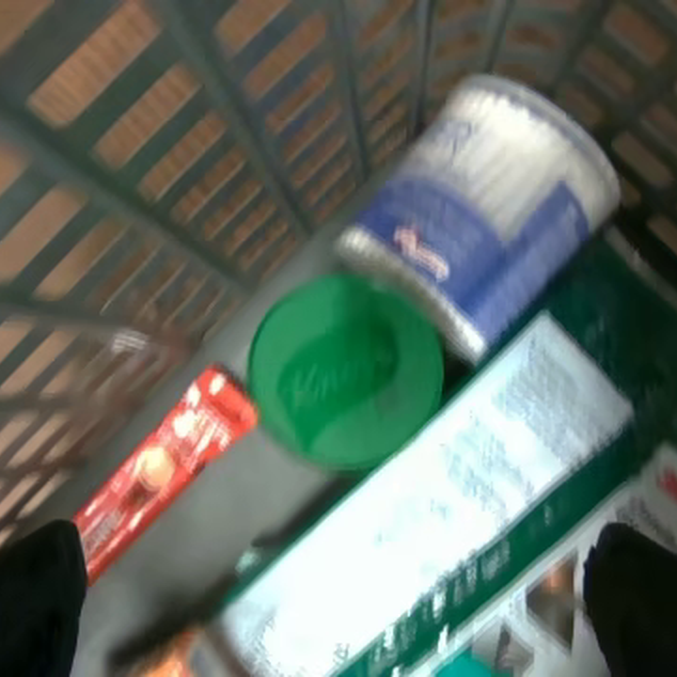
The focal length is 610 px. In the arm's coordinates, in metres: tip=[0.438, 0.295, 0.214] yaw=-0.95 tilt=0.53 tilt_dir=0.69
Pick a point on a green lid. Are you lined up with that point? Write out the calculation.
Green lid: at (345, 377)
Spot straight below the gripper: (339, 462)
Error right in the picture ≈ 0.002 m
Error up in the picture ≈ 0.028 m
Picture right, in the arm's axes = (cos(yaw), sin(yaw)) = (cos(-0.95), sin(-0.95)) = (0.582, -0.813)
Picture up, in the arm's axes = (-sin(yaw), cos(yaw)) = (0.813, 0.582)
Move = error right × picture right + error up × picture up = 0.002 × (0.582, -0.813) + 0.028 × (0.813, 0.582) = (0.024, 0.015) m
Target = tip + move = (0.438, 0.295) + (0.024, 0.015) = (0.462, 0.310) m
Length of the move = √(0.024² + 0.015²) = 0.028 m
Lined up (within 0.02 m)? 0.028 ≥ 0.02, so no
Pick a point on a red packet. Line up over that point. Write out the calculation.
Red packet: at (209, 420)
Spot straight below the gripper: (339, 462)
Error right in the picture ≈ -0.062 m
Error up in the picture ≈ 0.008 m
Picture right, in the arm's axes = (cos(yaw), sin(yaw)) = (cos(-0.95), sin(-0.95)) = (0.582, -0.813)
Picture up, in the arm's axes = (-sin(yaw), cos(yaw)) = (0.813, 0.582)
Move = error right × picture right + error up × picture up = -0.062 × (0.582, -0.813) + 0.008 × (0.813, 0.582) = (-0.030, 0.055) m
Target = tip + move = (0.438, 0.295) + (-0.030, 0.055) = (0.408, 0.350) m
Length of the move = √((-0.030)² + 0.055²) = 0.063 m
Lined up before the move (within 0.02 m)? 0.063 ≥ 0.02, so no
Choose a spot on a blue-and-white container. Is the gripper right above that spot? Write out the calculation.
Blue-and-white container: at (486, 209)
Spot straight below the gripper: (339, 462)
Error right in the picture ≈ 0.049 m
Error up in the picture ≈ 0.086 m
Picture right, in the arm's axes = (cos(yaw), sin(yaw)) = (cos(-0.95), sin(-0.95)) = (0.582, -0.813)
Picture up, in the arm's axes = (-sin(yaw), cos(yaw)) = (0.813, 0.582)
Move = error right × picture right + error up × picture up = 0.049 × (0.582, -0.813) + 0.086 × (0.813, 0.582) = (0.098, 0.010) m
Target = tip + move = (0.438, 0.295) + (0.098, 0.010) = (0.536, 0.305) m
Length of the move = √(0.098² + 0.010²) = 0.099 m
Lined up (within 0.02 m)? 0.099 ≥ 0.02, so no
